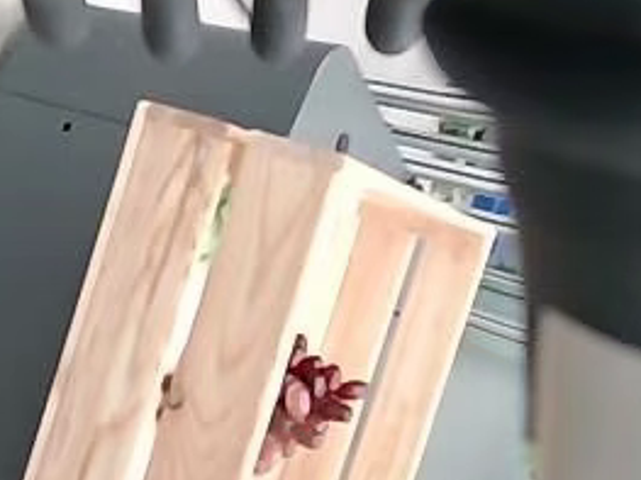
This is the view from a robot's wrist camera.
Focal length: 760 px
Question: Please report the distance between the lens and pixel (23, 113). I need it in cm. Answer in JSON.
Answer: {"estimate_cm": 67.0}

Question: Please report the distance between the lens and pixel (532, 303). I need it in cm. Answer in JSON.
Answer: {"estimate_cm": 7.4}

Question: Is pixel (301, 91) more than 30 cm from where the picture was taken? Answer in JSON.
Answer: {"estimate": true}

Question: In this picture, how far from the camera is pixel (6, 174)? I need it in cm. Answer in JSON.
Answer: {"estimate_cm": 65.5}

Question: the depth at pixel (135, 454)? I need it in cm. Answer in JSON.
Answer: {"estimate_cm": 38.8}

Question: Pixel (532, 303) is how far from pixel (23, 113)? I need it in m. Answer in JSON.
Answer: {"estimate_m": 0.673}

